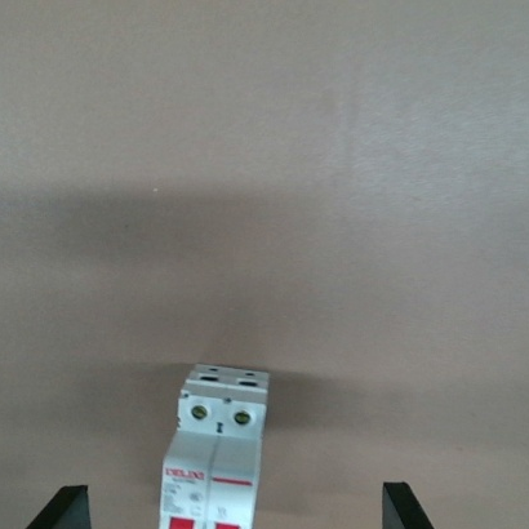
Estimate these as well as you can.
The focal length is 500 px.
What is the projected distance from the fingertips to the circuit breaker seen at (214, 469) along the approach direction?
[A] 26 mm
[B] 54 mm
A
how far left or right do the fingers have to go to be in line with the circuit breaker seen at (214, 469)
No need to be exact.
left: 10 mm
